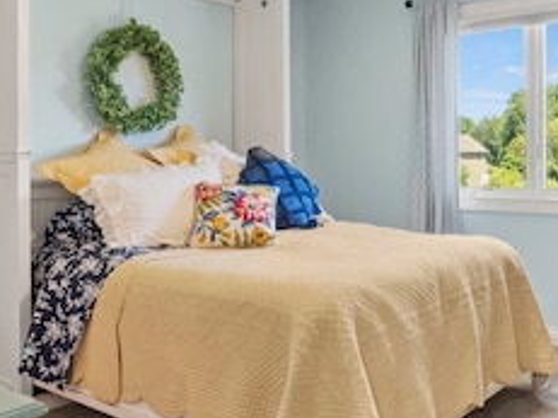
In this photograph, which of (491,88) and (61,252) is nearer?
(61,252)

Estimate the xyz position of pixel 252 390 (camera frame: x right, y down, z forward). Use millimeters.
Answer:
(-65, 559, 2179)

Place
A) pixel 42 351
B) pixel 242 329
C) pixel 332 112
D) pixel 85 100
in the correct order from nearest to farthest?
1. pixel 242 329
2. pixel 42 351
3. pixel 85 100
4. pixel 332 112

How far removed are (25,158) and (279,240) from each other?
1185 mm

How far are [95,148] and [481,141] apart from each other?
2.36 meters

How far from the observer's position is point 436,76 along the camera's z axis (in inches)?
166

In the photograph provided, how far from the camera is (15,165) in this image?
3177 millimetres

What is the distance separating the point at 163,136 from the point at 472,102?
1992 mm

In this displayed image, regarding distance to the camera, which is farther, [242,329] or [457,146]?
[457,146]

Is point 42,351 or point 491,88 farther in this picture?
point 491,88

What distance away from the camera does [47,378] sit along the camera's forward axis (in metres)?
3.01

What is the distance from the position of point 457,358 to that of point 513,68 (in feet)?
7.52

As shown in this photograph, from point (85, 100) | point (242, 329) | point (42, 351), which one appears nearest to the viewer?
point (242, 329)

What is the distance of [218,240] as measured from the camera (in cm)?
313

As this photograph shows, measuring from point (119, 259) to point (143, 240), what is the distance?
0.85 feet

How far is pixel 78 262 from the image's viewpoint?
9.87 feet

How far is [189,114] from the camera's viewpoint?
14.3ft

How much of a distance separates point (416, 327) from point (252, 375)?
0.58m

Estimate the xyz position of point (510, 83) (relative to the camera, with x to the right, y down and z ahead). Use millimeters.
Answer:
(1501, -813, 4094)

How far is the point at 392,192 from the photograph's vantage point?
4.66 metres

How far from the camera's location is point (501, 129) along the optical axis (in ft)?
13.6

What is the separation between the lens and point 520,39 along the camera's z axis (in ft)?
13.2

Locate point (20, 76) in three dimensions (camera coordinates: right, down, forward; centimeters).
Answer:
(-112, -61, 316)
